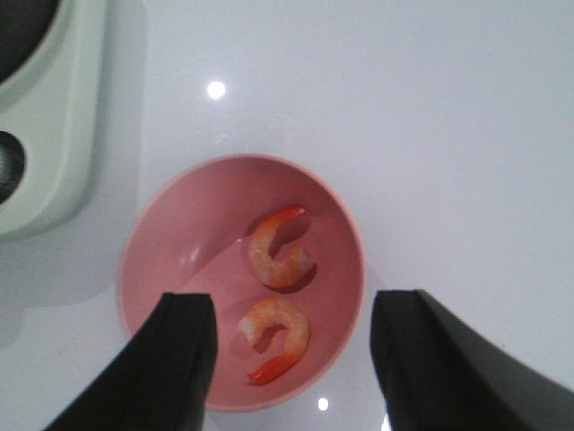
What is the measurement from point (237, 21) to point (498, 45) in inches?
7.45

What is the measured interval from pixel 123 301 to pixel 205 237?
0.213 feet

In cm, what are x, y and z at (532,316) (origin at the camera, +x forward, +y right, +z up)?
(26.4, 14.7, -6.6)

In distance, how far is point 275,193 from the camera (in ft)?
0.883

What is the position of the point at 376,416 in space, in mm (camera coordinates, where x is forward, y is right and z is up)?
(264, 54, -125)

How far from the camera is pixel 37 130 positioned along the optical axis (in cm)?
27.2

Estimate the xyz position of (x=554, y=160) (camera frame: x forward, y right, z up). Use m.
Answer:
(0.284, 0.172, 0.029)

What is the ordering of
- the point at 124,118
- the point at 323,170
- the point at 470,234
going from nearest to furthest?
the point at 470,234 < the point at 323,170 < the point at 124,118

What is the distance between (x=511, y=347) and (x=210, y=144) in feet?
0.763

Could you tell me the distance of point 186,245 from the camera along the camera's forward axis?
27.6 centimetres

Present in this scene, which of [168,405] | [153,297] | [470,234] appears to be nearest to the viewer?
[168,405]

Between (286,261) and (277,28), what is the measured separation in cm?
17.8

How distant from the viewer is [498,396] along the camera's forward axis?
0.208ft

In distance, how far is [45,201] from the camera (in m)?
0.260

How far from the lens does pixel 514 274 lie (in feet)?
0.889

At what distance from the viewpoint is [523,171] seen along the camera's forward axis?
0.934ft

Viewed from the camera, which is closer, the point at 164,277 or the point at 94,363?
the point at 164,277

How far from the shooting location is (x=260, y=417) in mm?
271

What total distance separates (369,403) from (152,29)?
12.22 inches

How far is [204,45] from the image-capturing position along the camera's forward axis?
13.35 inches

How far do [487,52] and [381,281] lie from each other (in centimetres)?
17.4

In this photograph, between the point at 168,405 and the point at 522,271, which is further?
the point at 522,271

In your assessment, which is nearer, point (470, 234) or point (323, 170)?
point (470, 234)
